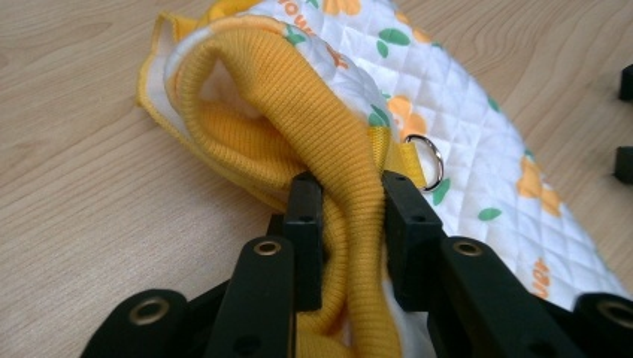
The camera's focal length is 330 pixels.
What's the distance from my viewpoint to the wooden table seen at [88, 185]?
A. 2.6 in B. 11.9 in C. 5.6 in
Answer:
C.
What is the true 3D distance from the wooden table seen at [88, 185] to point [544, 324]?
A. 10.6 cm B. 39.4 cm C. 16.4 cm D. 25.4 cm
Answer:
C.
